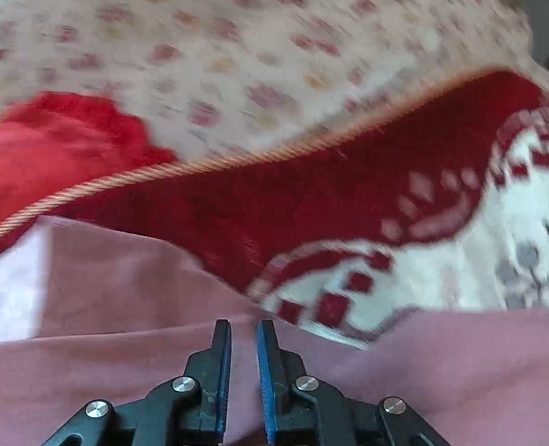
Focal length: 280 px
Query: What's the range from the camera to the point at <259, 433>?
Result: Roughly 11.2 centimetres from the viewpoint.
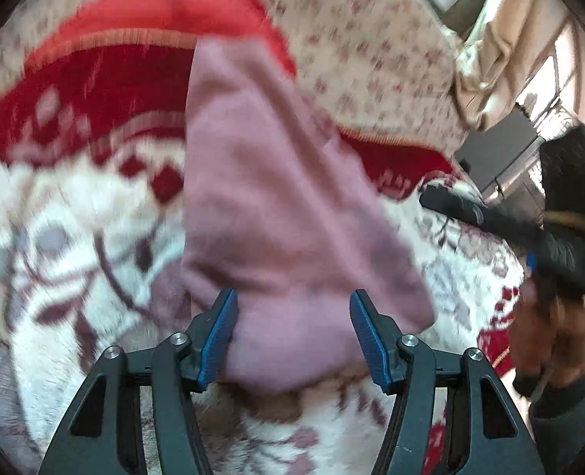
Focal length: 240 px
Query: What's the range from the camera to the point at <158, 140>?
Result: Roughly 13.9 centimetres from the viewpoint.
